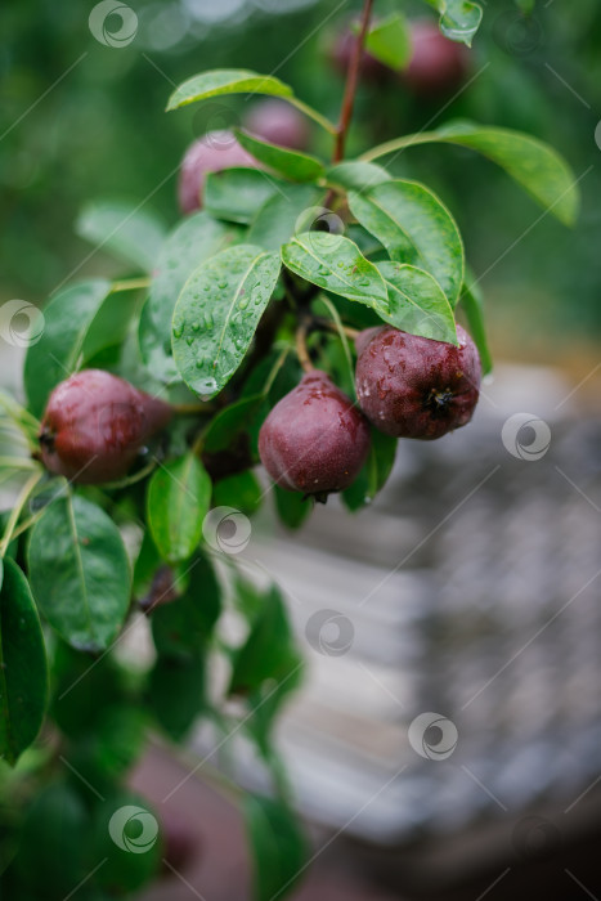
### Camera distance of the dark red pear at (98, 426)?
around 22.2 inches

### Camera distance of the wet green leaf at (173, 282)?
around 22.3 inches

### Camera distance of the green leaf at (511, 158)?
around 24.4 inches

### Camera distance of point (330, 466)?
around 20.8 inches

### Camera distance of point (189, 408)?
around 24.3 inches

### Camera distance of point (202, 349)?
around 19.7 inches

